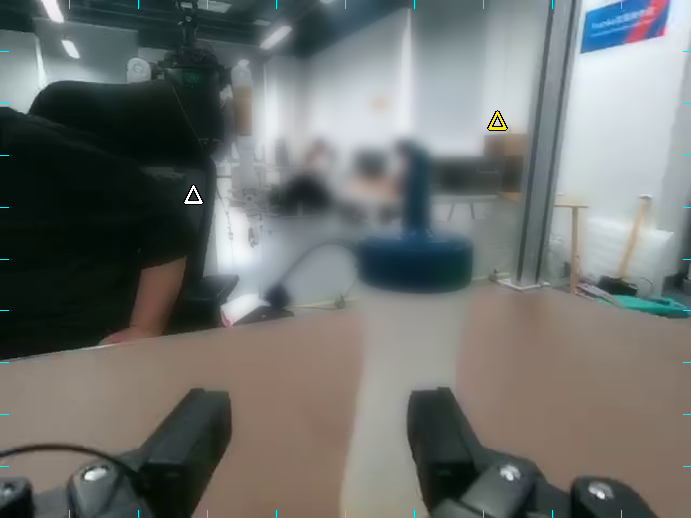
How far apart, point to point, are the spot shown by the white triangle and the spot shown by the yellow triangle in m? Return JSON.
{"result_m": 4.252}
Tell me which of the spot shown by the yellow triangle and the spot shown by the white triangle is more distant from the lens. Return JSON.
{"result": "spot shown by the yellow triangle"}
